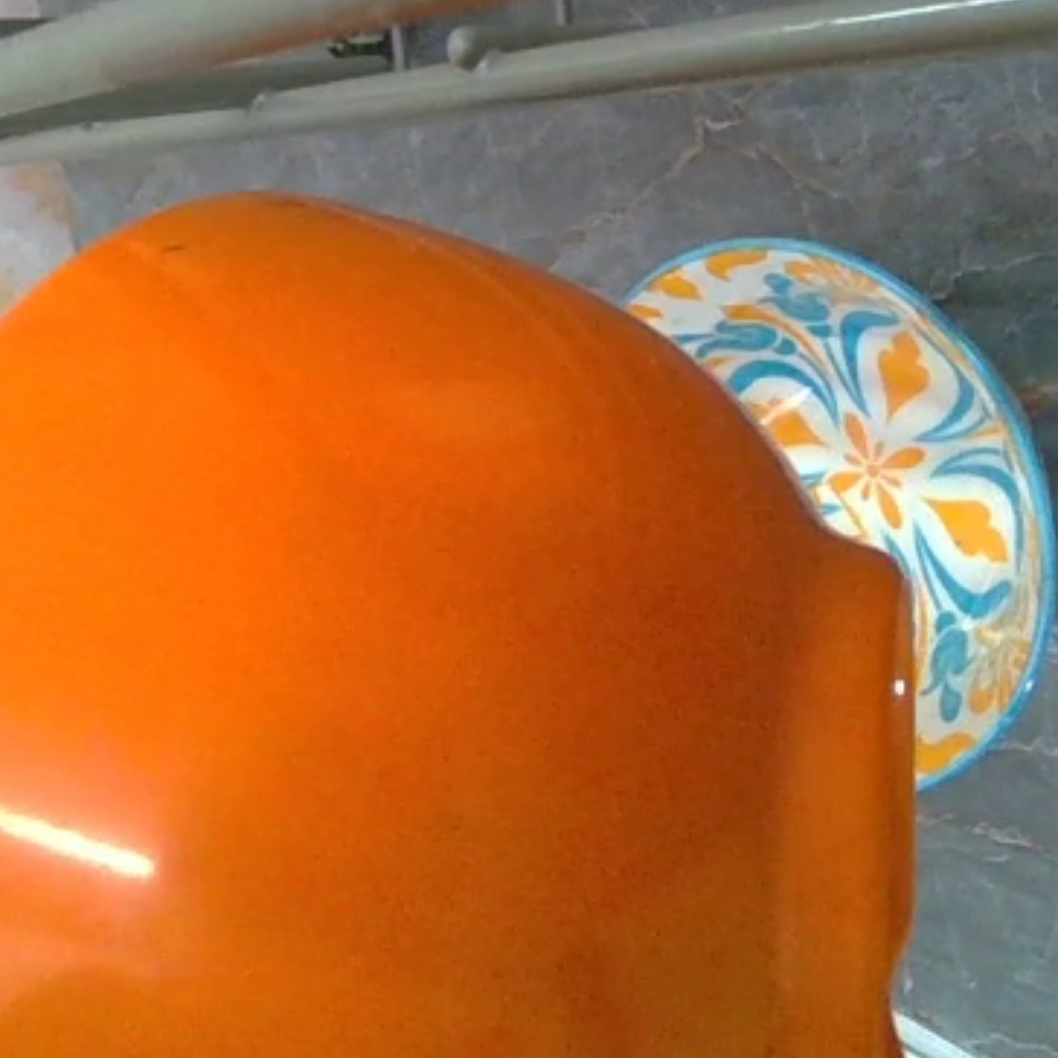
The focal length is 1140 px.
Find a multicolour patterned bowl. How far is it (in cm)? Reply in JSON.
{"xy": [887, 414], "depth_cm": 26.6}
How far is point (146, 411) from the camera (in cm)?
6.8
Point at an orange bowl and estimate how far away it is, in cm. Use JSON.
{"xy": [326, 678], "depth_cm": 6.0}
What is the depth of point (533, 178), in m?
0.351
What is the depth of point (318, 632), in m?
0.061
